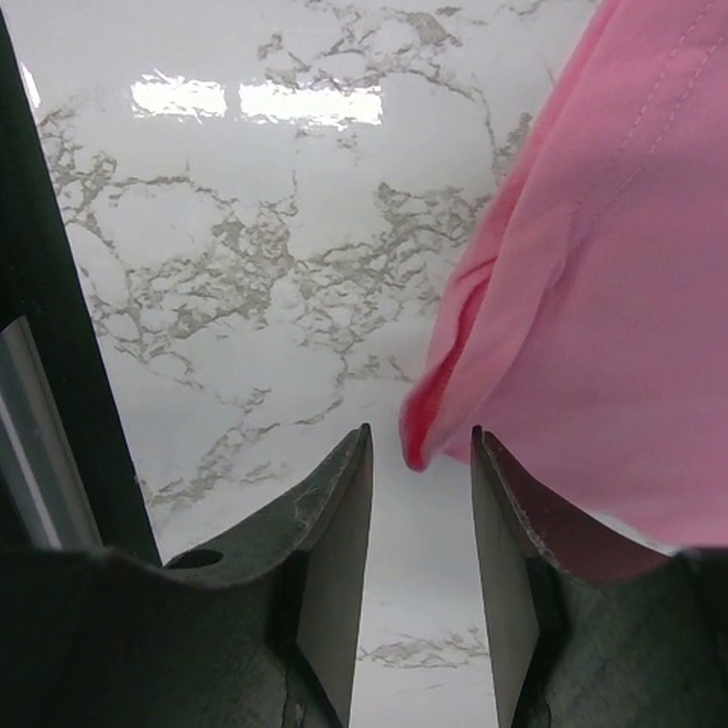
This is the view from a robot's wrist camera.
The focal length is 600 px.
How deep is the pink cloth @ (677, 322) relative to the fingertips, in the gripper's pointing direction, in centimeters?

2.1 cm.

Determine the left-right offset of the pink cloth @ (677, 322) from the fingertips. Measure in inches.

2.5 in to the right.

